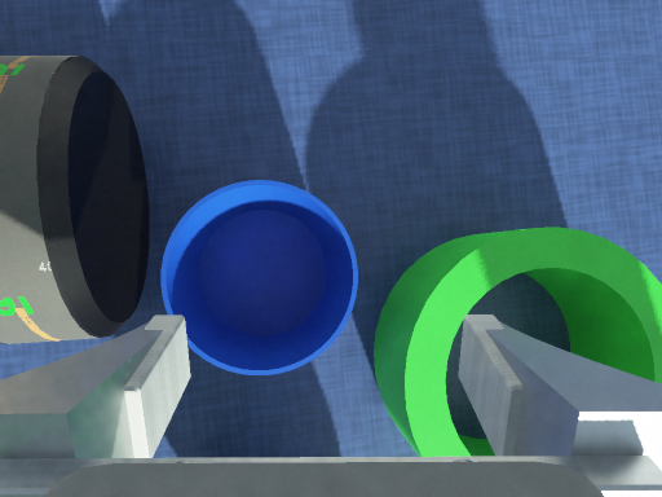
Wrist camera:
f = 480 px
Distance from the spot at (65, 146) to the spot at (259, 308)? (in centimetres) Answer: 9.8 cm
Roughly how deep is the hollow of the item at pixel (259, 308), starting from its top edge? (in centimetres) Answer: 4.5 cm
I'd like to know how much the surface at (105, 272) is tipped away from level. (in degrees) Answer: 90 degrees
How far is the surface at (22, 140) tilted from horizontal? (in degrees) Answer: 15 degrees
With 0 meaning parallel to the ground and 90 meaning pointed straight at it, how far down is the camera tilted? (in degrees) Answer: 83 degrees
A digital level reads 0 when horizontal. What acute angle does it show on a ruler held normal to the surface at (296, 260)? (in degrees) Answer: 90 degrees
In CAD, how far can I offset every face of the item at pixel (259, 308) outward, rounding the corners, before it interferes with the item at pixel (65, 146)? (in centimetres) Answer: 1.4 cm
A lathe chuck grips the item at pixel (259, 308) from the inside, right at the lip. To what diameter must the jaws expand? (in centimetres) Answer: 5.7 cm
